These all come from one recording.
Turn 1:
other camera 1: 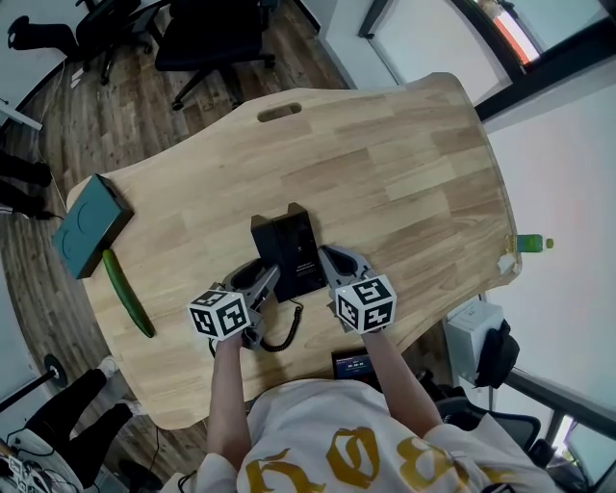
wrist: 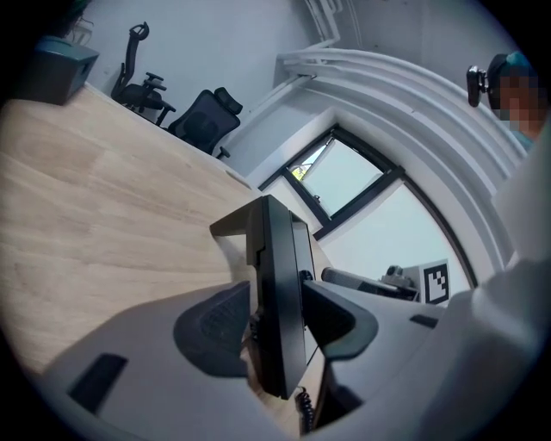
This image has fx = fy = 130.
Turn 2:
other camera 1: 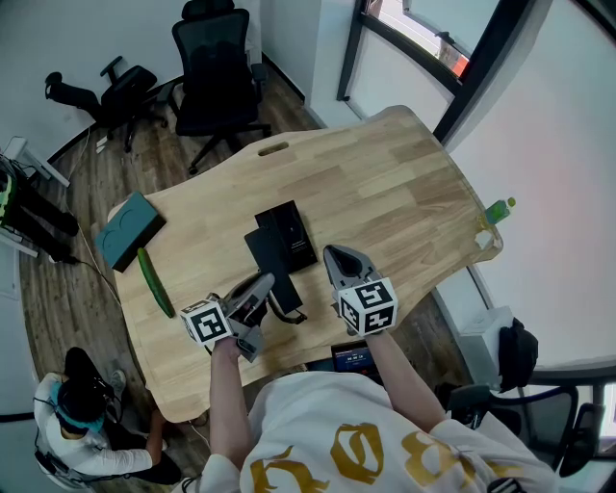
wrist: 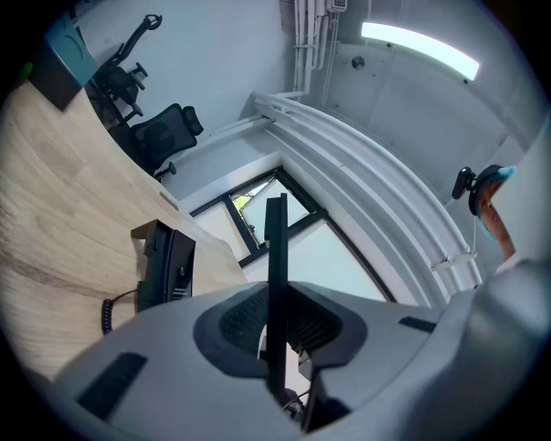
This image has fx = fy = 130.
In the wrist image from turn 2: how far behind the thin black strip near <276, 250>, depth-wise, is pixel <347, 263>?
Approximately 107.0 cm.
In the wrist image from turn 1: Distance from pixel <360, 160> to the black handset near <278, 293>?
~156.9 cm
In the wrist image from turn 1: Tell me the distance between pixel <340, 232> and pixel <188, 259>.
I'd say 119.1 cm.
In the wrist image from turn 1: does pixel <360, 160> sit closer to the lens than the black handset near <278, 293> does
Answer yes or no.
no
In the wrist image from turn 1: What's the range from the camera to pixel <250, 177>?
137.2 cm, roughly.
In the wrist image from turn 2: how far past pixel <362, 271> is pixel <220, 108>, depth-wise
Around 37.6 cm deeper.
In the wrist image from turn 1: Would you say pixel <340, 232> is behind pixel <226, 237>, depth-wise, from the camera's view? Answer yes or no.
yes
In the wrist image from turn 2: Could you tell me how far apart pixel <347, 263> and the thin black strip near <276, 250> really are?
Around 135.8 cm, point to point.
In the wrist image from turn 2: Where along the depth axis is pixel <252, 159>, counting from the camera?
146.2 cm from the camera.
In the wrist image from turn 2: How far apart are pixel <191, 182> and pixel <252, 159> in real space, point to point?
Looks like 78.2 cm.
